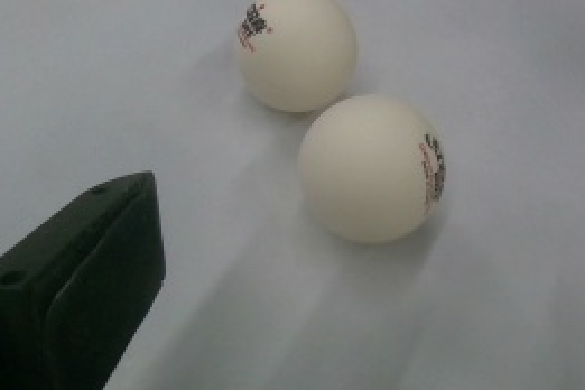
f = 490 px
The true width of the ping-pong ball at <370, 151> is 3.7 centimeters.
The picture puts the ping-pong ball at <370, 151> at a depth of 11.7 centimeters.
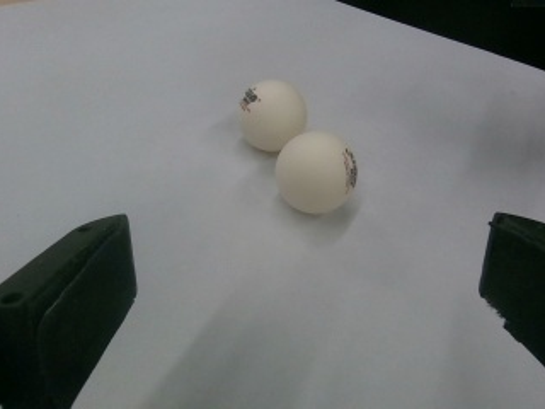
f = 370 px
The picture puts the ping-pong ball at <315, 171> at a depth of 16.4 centimeters.
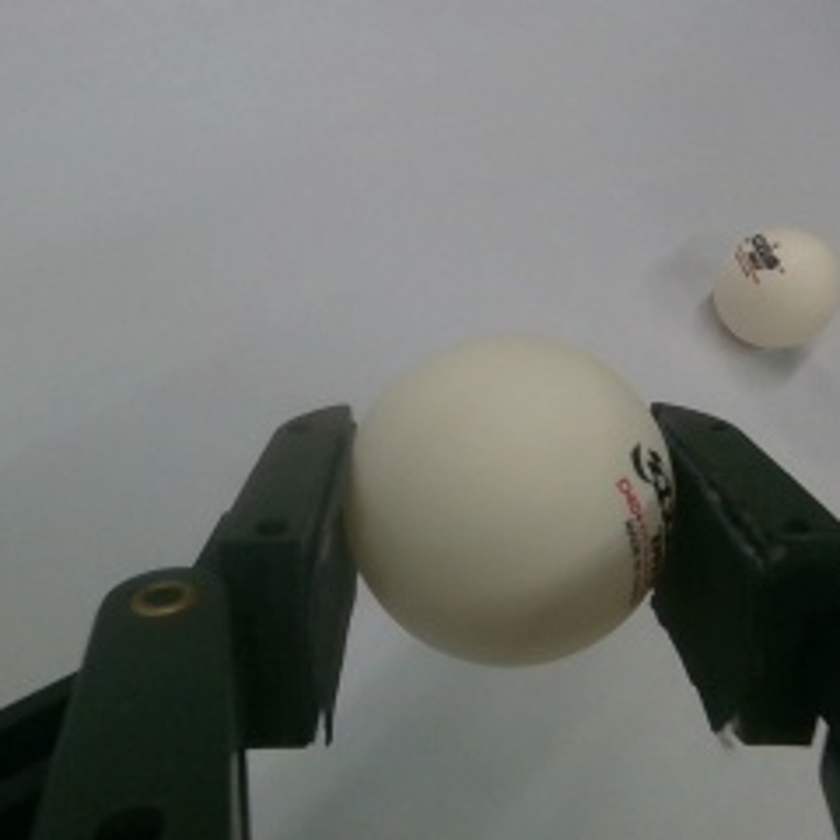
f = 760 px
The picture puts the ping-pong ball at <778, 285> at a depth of 23.8 centimeters.
